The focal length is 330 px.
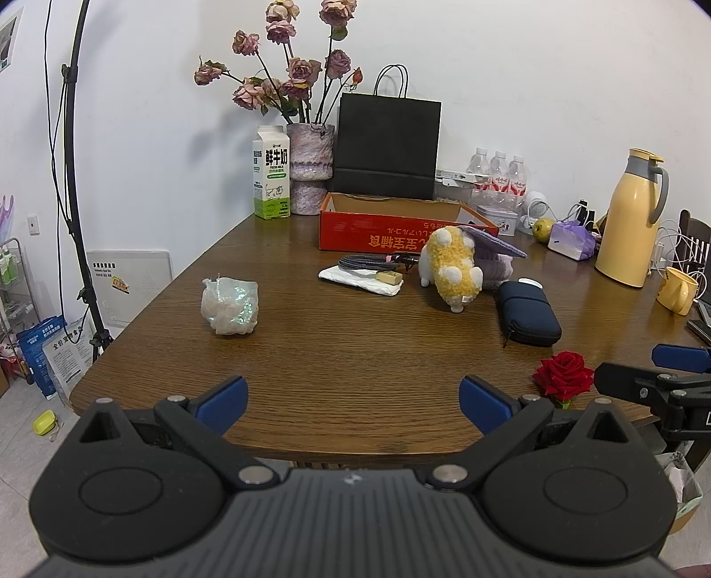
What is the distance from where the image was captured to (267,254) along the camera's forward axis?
1.868 feet

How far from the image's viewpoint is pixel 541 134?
0.832m

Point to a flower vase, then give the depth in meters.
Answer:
[310,169], 0.791 meters

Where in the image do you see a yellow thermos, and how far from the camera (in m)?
[633, 222], 0.528 m

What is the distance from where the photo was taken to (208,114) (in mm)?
827

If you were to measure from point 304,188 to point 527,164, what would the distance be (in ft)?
2.260

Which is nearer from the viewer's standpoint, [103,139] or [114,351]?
[114,351]

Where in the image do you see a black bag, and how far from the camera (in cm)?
(388, 147), 77.8 cm

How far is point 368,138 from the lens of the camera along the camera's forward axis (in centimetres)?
77.0

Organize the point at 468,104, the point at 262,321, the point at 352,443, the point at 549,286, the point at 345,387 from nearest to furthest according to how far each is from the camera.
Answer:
the point at 352,443 → the point at 345,387 → the point at 262,321 → the point at 549,286 → the point at 468,104

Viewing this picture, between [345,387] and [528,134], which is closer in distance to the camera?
[345,387]

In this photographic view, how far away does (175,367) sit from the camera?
27.9 centimetres

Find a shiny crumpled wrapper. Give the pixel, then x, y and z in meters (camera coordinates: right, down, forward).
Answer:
(230, 306), at (-0.120, 0.010, 0.306)

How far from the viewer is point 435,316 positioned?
1.320 ft

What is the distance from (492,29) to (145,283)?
1.459 meters

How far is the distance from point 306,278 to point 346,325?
138mm

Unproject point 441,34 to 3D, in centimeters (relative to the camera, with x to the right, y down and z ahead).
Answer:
(25.4, -75.9, 71.6)

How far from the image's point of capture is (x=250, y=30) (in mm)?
712

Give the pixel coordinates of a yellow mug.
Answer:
(678, 291)

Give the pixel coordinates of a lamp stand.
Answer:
(70, 178)

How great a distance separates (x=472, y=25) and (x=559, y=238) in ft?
2.234

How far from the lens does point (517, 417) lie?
82 mm

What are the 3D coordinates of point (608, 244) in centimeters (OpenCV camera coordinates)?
(59.6, -12.1, 60.5)
